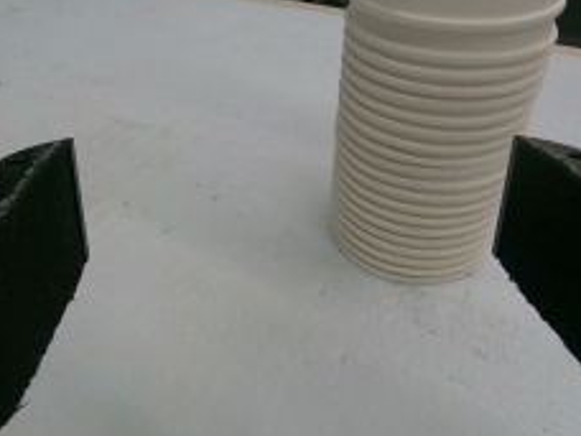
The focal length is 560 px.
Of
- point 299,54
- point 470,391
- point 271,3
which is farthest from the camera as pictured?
point 271,3

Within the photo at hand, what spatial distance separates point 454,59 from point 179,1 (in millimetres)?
416

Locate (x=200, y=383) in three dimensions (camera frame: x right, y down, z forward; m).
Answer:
(-0.032, 0.058, 0.194)

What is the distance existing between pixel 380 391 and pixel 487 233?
79mm

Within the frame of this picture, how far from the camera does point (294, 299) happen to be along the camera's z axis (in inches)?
8.86

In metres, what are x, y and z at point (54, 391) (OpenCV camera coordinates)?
(-0.083, 0.061, 0.189)

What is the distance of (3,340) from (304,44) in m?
0.397

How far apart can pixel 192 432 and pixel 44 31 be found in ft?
1.346

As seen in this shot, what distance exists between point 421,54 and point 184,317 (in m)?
0.129

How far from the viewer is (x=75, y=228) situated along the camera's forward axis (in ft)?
0.343

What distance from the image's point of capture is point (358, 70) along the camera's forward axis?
0.196 meters

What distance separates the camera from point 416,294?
0.753 ft

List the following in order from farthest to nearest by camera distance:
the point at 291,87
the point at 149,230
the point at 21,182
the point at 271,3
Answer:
the point at 271,3, the point at 291,87, the point at 149,230, the point at 21,182

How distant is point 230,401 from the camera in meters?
0.189

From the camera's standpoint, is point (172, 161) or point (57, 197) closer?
point (57, 197)

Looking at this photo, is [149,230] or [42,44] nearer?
[149,230]

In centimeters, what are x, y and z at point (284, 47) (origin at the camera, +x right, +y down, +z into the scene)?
(-0.6, -13.4, 43.1)

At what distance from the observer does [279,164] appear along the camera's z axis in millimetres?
302

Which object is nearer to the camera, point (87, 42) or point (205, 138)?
point (205, 138)

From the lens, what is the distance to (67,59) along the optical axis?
0.414 meters

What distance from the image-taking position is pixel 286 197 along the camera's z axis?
279mm

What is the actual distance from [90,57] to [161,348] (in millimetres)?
295

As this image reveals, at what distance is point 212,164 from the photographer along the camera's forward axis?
0.988 feet
